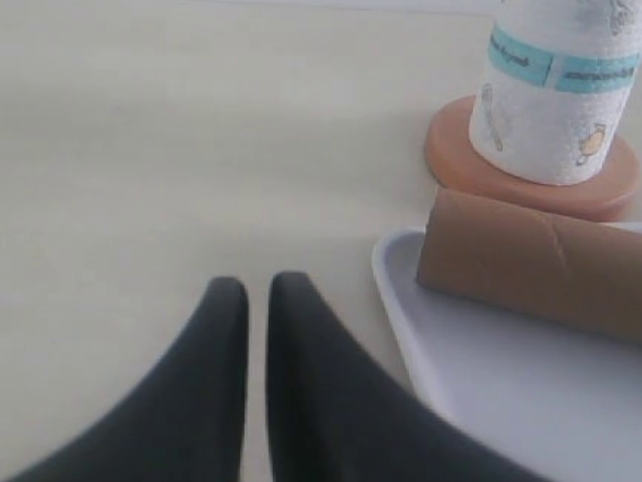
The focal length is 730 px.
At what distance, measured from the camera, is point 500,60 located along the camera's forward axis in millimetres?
404

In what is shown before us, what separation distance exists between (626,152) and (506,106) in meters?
0.112

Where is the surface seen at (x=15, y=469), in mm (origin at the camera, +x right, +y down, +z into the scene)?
(-118, 88, 285)

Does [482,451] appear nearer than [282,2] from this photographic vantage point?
Yes

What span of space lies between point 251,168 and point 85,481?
1.314 feet

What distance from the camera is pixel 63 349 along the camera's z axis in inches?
13.02

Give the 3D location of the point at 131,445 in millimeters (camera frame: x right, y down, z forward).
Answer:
(-18, 19, 69)

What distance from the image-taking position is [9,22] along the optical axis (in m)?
0.580

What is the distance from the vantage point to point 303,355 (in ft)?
0.299

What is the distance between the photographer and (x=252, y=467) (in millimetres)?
303

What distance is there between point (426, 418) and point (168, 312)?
29.1cm

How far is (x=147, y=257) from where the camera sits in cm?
38.3

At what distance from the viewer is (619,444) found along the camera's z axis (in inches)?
12.98

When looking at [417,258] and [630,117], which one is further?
[630,117]

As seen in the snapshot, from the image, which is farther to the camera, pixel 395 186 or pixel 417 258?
pixel 395 186

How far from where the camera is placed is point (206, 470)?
0.064 m

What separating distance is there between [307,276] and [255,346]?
0.264m
